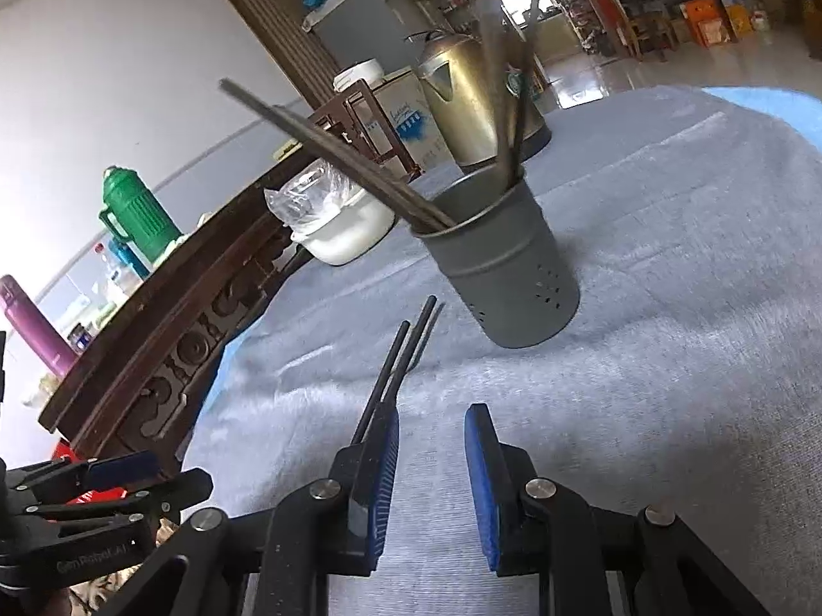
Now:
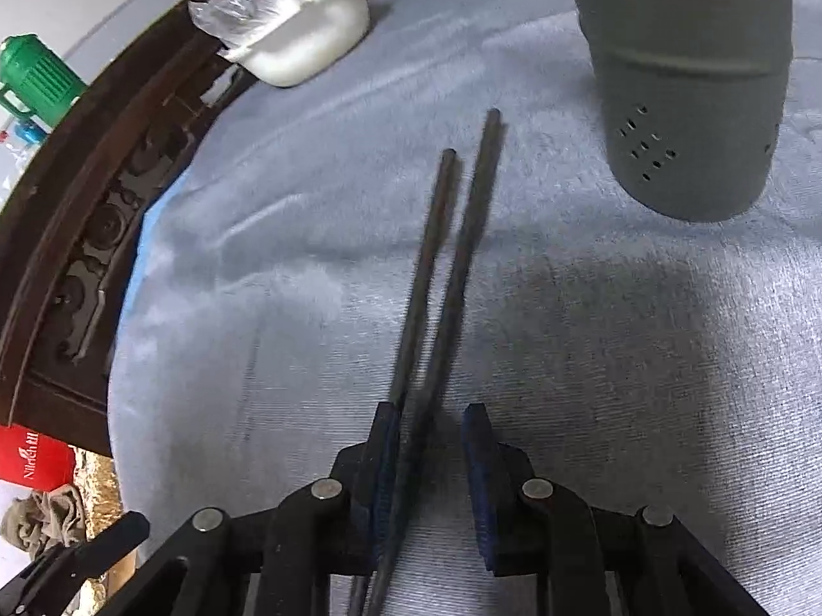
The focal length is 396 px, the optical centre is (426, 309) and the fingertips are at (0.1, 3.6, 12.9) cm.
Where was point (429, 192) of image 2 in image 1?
[391, 345]
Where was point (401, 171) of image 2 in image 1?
[384, 334]
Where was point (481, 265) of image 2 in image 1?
[407, 383]
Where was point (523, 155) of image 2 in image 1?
[446, 321]
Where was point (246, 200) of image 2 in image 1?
[299, 347]
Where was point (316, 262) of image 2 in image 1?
[333, 384]
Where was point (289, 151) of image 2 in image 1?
[330, 317]
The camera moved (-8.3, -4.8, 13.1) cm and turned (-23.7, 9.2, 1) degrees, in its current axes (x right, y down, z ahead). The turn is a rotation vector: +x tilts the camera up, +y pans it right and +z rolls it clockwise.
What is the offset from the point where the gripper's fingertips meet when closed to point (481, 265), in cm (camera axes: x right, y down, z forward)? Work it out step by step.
Same point in image 1: (407, 383)
Lens distortion: small
Without the rotation = (407, 383) rotated by (23.7, -9.2, -1) degrees = (341, 217)
Shift in x = 341 − 481 = -140 px
Pixels from centre = 341 − 426 = -85 px
Depth = (focal length × move right − pixels from centre × move ahead) / shift = (396 × (-8.3) − (-85) × 13.1) / (-140) = (-3286.8 − (-1113.5)) / (-140) = -2173.3 / (-140) = 15.5 cm
Right of the camera = (x − centre x) × depth / focal length = (481 − 426) × 15.5 / 396 = 2.2 cm
Down from the camera = (y − centre y) × depth / focal length = (265 − 309) × 15.5 / 396 = -1.7 cm
Offset = (right, down, depth) − fingertips = (2.2, -1.7, 15.5) − (0.1, 3.6, 12.9) = (2.1, -5.3, 2.6) cm
If I closed now, would that point be between the fingertips? no
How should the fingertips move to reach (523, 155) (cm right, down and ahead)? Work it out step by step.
Same point in image 1: (446, 321)
Lens distortion: small
Without the rotation = (446, 321) rotated by (23.7, -9.2, -1) degrees = (379, 149)
Shift in x = 379 − 523 = -144 px
Pixels from centre = 379 − 426 = -47 px
Depth = (focal length × move right − pixels from centre × move ahead) / shift = (396 × (-8.3) − (-47) × 13.1) / (-144) = (-3286.8 − (-615.7)) / (-144) = -2671.1 / (-144) = 18.5 cm
Right of the camera ≈ 4.9 cm
Down from the camera ≈ -7.8 cm
Offset = (right, down, depth) − fingertips = (4.9, -7.8, 18.5) − (0.1, 3.6, 12.9) = (4.8, -11.4, 5.6) cm
If I closed now, would that point be between the fingertips? no
